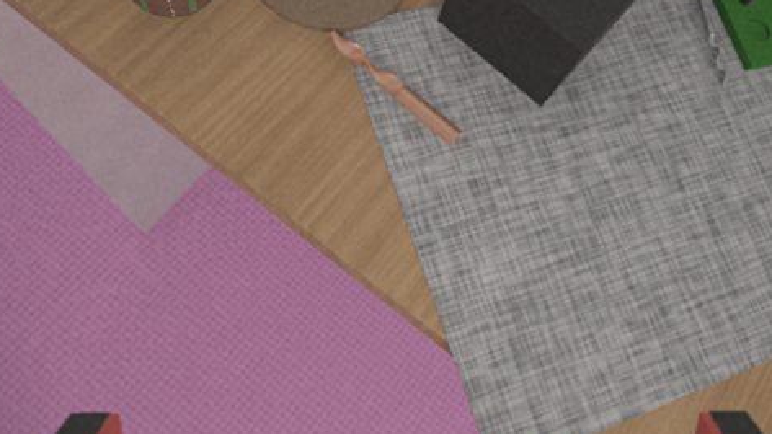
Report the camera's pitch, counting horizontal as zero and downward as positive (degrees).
approximately 73 degrees
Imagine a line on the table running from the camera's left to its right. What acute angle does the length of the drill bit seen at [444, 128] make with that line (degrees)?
approximately 41 degrees
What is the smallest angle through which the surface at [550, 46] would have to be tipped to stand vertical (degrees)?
approximately 0 degrees
